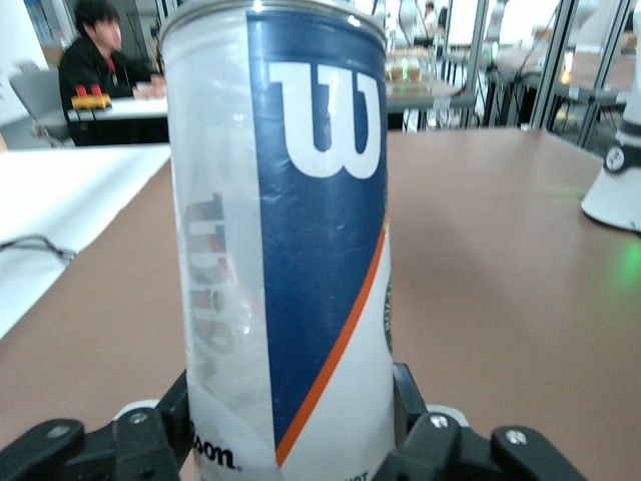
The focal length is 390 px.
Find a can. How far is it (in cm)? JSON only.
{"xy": [276, 80], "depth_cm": 9.9}
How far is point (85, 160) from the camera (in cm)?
117.1
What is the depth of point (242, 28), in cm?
9.8
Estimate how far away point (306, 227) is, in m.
0.104
